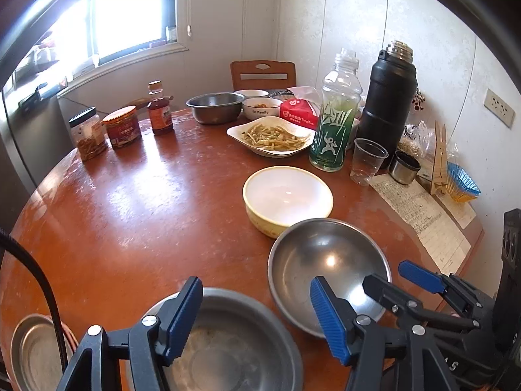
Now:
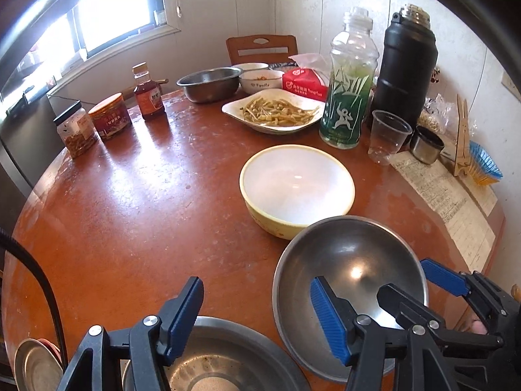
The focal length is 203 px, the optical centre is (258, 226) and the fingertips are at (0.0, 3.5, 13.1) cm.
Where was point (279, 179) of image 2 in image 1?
[274, 193]
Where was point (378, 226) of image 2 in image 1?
[351, 228]
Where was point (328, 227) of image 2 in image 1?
[310, 226]
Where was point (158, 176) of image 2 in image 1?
[169, 185]
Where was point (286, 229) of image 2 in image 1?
[279, 228]
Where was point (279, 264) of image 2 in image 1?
[270, 255]
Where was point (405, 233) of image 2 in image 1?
[379, 240]
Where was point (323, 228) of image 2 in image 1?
[305, 227]
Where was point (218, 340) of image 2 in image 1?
[220, 311]
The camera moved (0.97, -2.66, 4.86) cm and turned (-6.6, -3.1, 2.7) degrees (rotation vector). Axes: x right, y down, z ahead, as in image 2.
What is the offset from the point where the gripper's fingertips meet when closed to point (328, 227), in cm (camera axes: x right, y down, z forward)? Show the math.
In image 1: (310, 226)
Lens distortion: small
With the camera's turn undone = (310, 226) rotated by (6.6, 3.1, -2.7) degrees = (322, 200)
Parallax in y = 200 - 227 = -27 px
Pixels from centre = 200 - 226 = -26 px
Depth = (focal length × move down - pixels from centre × move ahead) / parallax = (203 × (-2.66) - (-26) × 4.86) / (-27) = (-539.98 - (-126.36)) / (-27) = -413.62 / (-27) = 15.3 cm
Right of the camera ≈ 5.5 cm
Down from the camera ≈ 0.1 cm
Offset = (right, down, depth) - fingertips = (5.5, 0.1, 15.3) - (0.0, 3.5, 13.1) = (5.5, -3.4, 2.2) cm
If I closed now, would that point be between the fingertips? no
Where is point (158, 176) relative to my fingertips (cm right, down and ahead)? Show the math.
In image 1: (169, 185)
Lens distortion: too large to triangulate
Estimated depth ≈ 27.2 cm
Right of the camera ≈ -15.0 cm
Down from the camera ≈ -7.5 cm
Offset = (right, down, depth) - fingertips = (-15.0, -7.5, 27.2) - (0.0, 3.5, 13.1) = (-15.0, -11.0, 14.1) cm
If I closed now, would that point be between the fingertips? no
